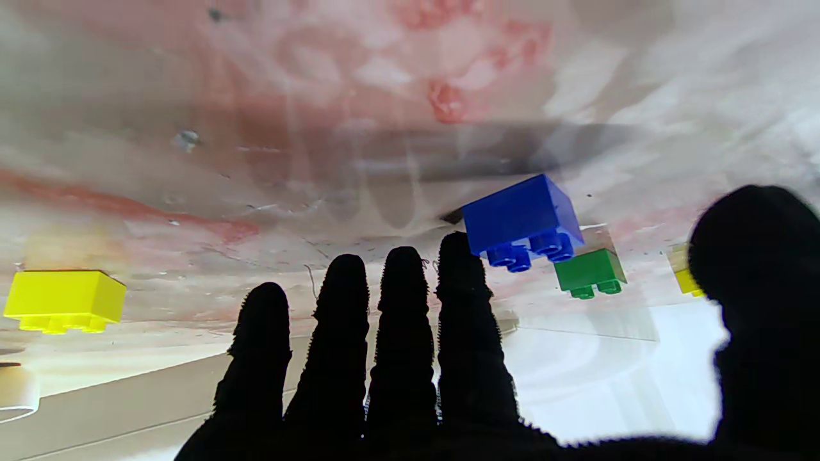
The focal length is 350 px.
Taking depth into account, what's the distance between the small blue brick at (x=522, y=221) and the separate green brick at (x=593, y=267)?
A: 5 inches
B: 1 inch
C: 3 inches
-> A
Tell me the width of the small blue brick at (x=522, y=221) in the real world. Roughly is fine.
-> 1 inch
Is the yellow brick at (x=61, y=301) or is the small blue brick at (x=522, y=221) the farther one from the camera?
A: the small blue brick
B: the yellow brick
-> B
